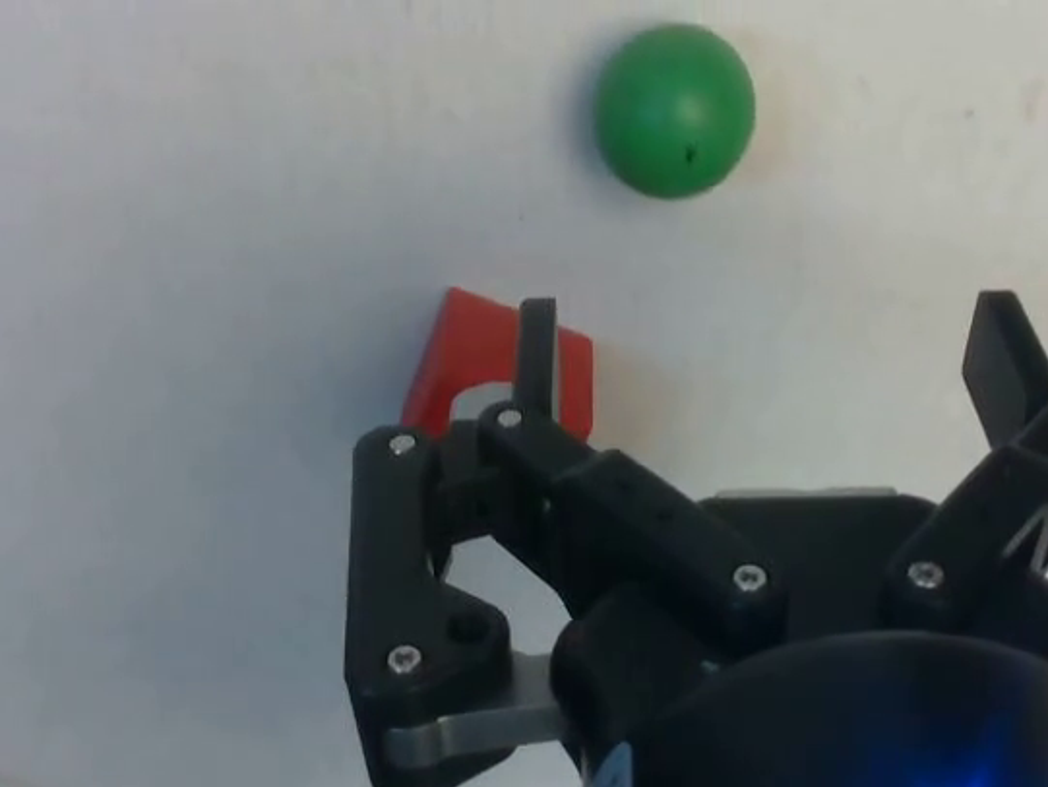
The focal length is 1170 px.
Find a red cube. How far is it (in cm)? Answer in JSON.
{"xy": [465, 359], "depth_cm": 34.6}
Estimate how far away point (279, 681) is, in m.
0.490
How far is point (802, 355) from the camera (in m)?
0.394
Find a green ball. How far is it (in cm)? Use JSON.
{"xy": [673, 107], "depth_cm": 30.2}
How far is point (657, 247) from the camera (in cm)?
36.8
